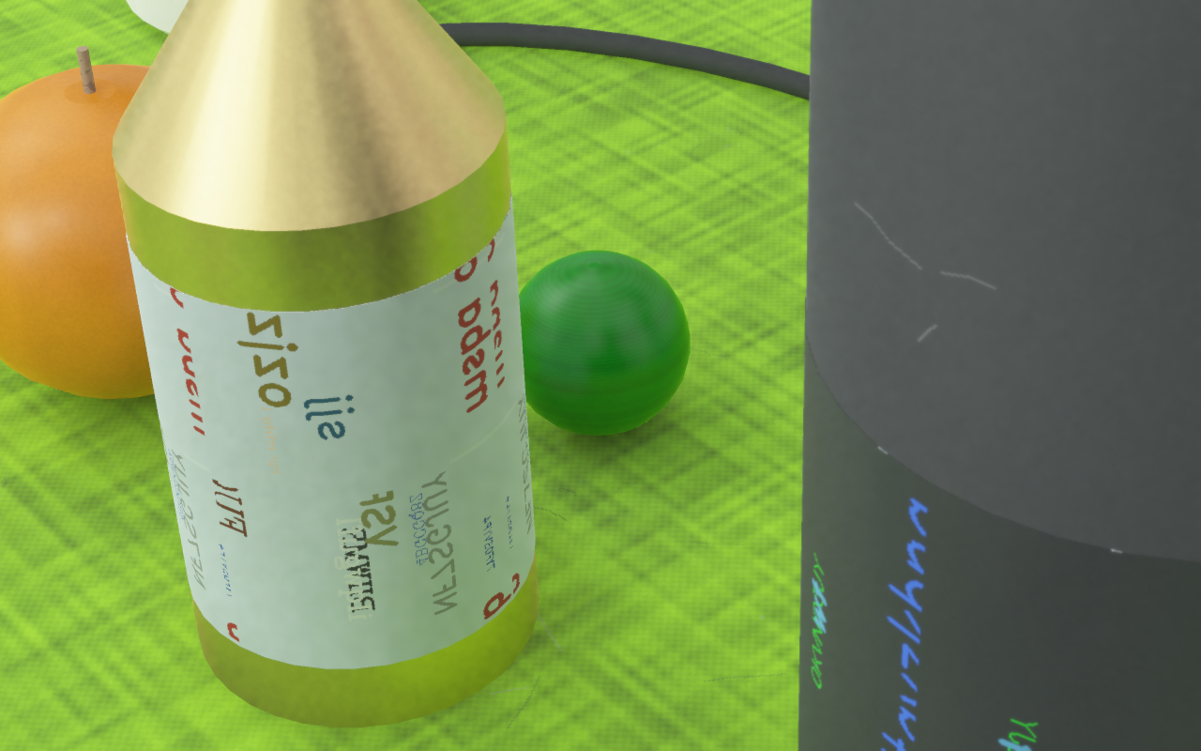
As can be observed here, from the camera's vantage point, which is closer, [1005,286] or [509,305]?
[1005,286]

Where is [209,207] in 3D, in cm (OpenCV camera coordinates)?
(-6.3, -2.7, 38.6)

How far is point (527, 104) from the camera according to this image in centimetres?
63.9

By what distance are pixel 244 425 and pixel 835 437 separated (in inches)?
6.54

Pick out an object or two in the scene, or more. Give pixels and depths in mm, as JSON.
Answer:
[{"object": "ball", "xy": [601, 343], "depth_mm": 493}]

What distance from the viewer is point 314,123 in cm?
38.3

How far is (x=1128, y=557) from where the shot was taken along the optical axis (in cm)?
24.3

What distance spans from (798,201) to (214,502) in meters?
0.217

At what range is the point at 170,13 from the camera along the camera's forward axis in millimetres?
668

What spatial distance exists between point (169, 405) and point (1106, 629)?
21.7cm

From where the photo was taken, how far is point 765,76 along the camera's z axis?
0.638 metres

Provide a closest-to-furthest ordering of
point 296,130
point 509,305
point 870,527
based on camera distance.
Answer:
point 870,527 < point 296,130 < point 509,305

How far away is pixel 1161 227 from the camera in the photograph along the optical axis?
0.721ft

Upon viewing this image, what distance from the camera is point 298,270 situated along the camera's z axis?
388mm

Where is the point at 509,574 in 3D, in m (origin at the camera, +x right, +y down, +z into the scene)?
(-0.017, 0.037, 0.449)

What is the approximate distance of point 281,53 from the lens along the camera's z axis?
382mm

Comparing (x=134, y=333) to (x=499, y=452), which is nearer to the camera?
(x=499, y=452)

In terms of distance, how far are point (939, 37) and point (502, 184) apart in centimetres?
19.2
